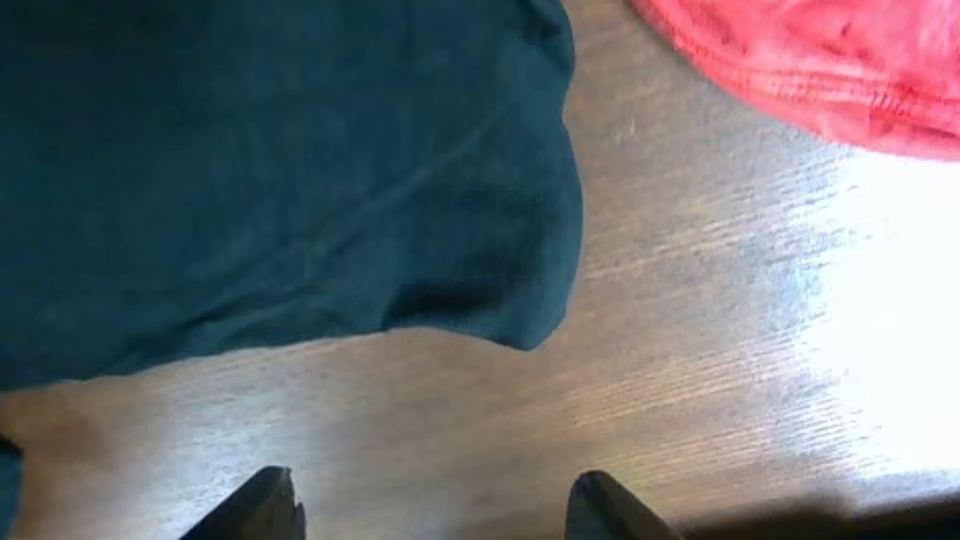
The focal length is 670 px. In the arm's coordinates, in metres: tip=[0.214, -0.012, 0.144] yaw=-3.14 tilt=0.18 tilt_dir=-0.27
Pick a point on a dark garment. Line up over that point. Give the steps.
Dark garment: at (174, 137)
Where the gripper would land: (506, 204)
Gap right in the image ≈ -0.124 m
Gap up in the image ≈ 0.017 m
Image right, in the arm's axes = (cos(yaw), sin(yaw)) = (cos(-3.14), sin(-3.14)) = (-1.000, -0.002)
Image up, in the arm's axes = (-sin(yaw), cos(yaw)) = (0.002, -1.000)
Move = gap right × image right + gap up × image up = -0.124 × (-1.000, -0.002) + 0.017 × (0.002, -1.000) = (0.124, -0.017) m
Target = tip + move = (0.214, -0.012) + (0.124, -0.017) = (0.338, -0.029) m
Length of the move = √(0.124² + (-0.017)²) = 0.125 m
Lined up before the move (within 0.02 m)? 0.125 ≥ 0.02, so no
